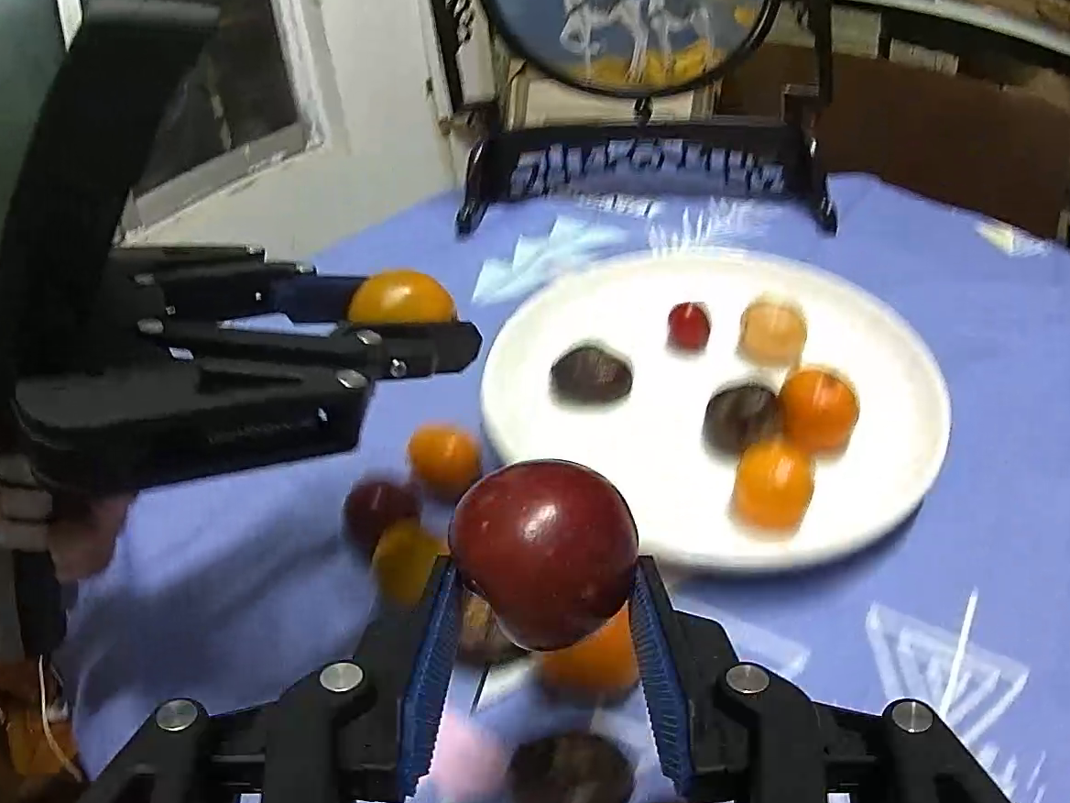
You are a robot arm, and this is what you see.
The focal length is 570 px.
Q: Suppose you stand behind the camera facing the same way. Which shoulder, right or left, is the plate at (892, 355) farther from?
A: left
Q: To approach the plate at (892, 355), should a gripper at the image's centre head left or right in the picture?
A: right
